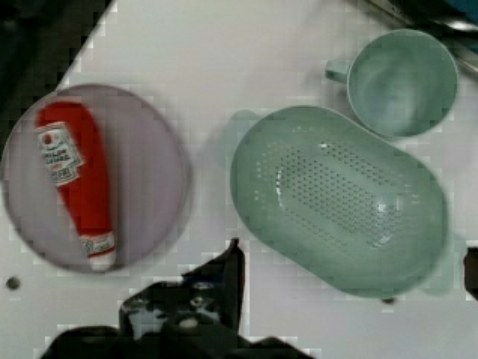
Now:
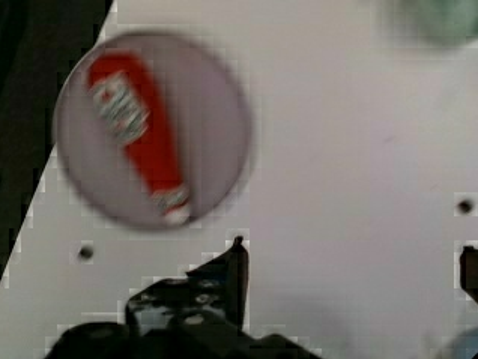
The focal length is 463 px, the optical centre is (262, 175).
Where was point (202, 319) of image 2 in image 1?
on the gripper
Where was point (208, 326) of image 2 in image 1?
on the gripper
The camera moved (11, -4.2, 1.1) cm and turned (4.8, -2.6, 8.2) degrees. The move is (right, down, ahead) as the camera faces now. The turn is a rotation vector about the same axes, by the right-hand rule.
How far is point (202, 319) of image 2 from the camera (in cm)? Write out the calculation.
Same point in image 1: it moves with the camera, so can't triangulate
Depth by eye ≈ 10.2 cm
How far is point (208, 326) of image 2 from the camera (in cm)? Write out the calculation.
Same point in image 1: it moves with the camera, so can't triangulate
Depth by eye ≈ 10.0 cm
